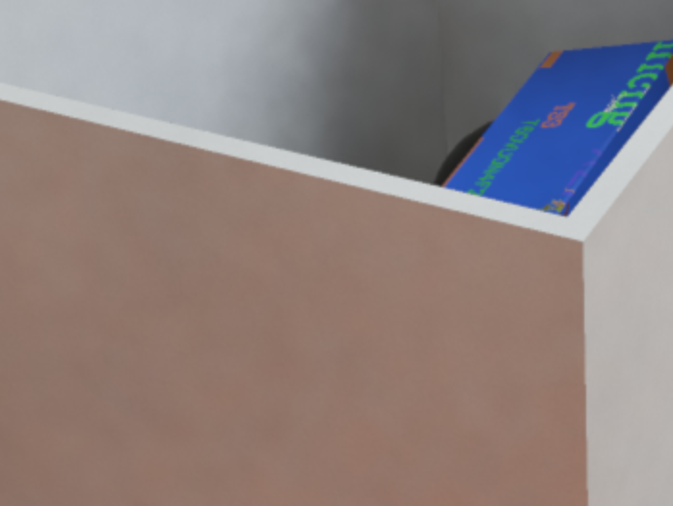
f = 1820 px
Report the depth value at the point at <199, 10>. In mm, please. 538 millimeters.
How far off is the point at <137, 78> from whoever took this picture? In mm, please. 518 millimeters.
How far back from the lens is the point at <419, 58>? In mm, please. 669 millimeters.
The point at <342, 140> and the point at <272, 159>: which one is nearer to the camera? The point at <272, 159>.
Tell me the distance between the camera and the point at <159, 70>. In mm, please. 527 millimeters.
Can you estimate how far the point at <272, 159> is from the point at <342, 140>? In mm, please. 305 millimeters.
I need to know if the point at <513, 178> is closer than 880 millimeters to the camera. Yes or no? Yes.
